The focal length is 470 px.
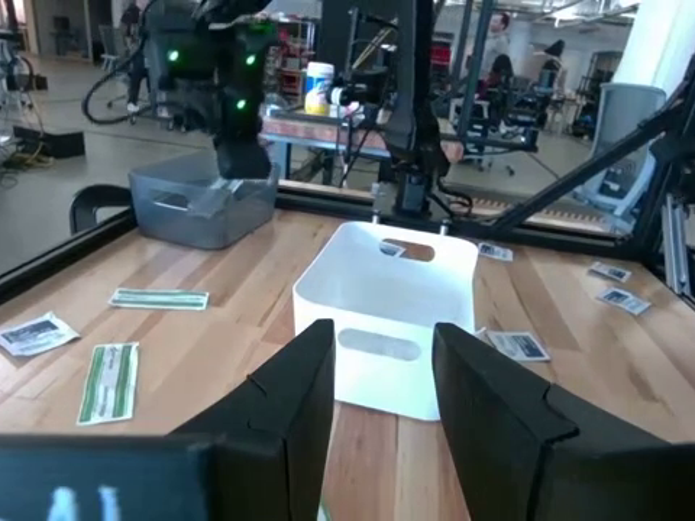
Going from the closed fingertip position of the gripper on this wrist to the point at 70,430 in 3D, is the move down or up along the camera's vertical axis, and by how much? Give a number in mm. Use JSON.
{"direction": "down", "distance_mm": 90}

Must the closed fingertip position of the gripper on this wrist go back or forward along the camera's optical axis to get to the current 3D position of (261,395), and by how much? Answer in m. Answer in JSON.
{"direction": "back", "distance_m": 0.042}

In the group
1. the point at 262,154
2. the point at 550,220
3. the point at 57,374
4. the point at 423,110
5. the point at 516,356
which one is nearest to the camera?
the point at 57,374

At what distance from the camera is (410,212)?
74.5 centimetres

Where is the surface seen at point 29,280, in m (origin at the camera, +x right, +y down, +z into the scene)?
(-0.316, 0.019, 0.464)

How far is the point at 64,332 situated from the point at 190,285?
0.129 metres

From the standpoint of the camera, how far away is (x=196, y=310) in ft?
1.485

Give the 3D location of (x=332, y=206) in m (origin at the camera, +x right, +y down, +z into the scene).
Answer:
(-0.025, -0.088, 0.767)

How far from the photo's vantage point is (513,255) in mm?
691

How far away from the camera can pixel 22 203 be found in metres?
3.089

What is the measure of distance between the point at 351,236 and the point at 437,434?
22.0 cm

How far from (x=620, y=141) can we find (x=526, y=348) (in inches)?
16.14

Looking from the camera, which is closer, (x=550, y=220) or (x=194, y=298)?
(x=194, y=298)

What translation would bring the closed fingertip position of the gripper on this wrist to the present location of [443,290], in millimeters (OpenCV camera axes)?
(88, 10, 371)

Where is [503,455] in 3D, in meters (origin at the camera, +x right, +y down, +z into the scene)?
(0.024, 0.030, 0.071)

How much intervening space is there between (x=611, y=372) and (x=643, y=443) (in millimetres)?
435

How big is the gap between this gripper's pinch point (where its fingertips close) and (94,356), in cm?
34.2

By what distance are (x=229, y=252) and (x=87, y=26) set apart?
201.20 inches

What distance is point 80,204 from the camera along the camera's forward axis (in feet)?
2.049

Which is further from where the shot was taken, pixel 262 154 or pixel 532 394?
pixel 262 154

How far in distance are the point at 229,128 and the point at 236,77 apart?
6.1 cm

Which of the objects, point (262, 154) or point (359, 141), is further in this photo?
point (359, 141)

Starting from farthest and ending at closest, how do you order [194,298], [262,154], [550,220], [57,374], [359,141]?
[359,141] > [550,220] > [262,154] > [194,298] > [57,374]

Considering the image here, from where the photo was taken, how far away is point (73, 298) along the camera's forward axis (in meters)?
0.449

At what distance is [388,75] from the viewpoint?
70.98 inches

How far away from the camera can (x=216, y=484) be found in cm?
3.5

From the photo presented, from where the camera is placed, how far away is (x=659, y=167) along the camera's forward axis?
2.219ft
